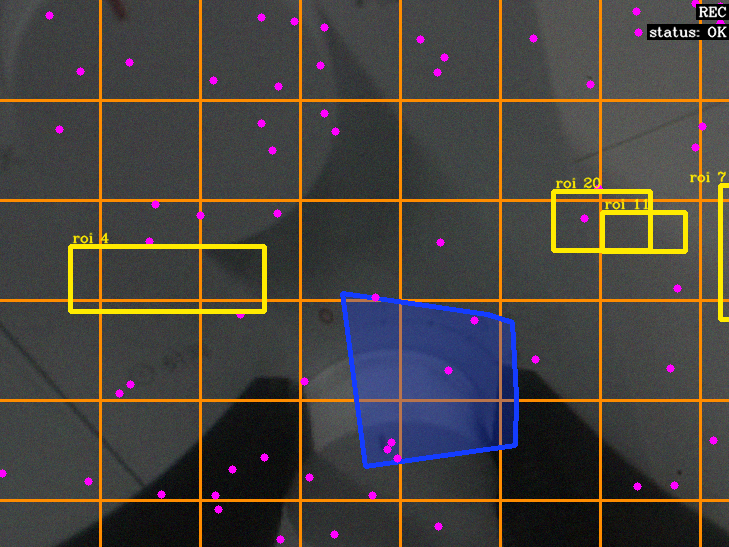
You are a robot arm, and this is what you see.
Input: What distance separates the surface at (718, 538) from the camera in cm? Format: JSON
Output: {"result_cm": 7.6}
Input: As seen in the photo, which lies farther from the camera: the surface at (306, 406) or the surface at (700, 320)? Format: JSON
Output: {"result": "surface at (700, 320)"}
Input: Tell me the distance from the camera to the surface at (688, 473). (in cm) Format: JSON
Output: {"result_cm": 22.2}
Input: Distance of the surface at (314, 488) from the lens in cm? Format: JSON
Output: {"result_cm": 11.3}
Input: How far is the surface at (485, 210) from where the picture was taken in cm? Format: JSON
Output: {"result_cm": 12.0}
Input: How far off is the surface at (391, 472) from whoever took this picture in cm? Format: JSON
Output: {"result_cm": 11.3}
